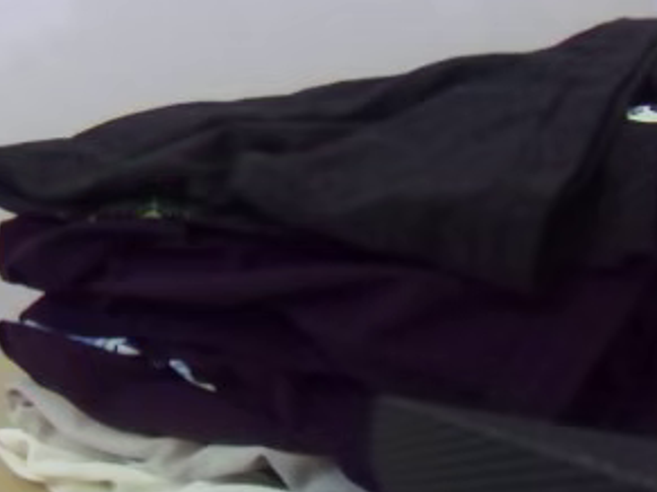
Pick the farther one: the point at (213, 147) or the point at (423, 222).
point at (213, 147)

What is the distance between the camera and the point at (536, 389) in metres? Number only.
0.227

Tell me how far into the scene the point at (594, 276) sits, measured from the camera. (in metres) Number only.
0.221

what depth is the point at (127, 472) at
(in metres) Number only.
0.330

